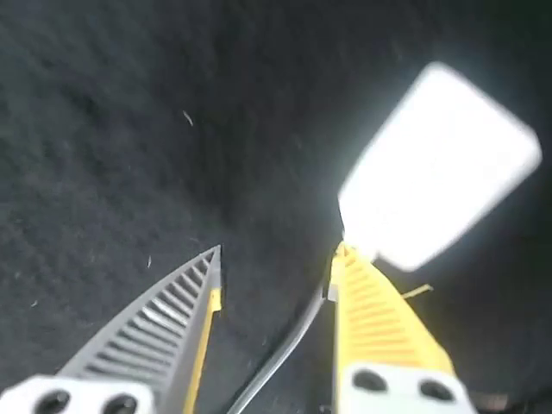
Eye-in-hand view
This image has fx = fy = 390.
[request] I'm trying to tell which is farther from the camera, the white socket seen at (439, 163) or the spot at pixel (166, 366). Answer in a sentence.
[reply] The white socket seen at (439, 163) is further.
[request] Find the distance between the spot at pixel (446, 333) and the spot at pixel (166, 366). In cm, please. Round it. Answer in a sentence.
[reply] I'd say 12 cm.
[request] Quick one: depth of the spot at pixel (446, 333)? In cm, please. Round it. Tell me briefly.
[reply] About 15 cm from the camera.
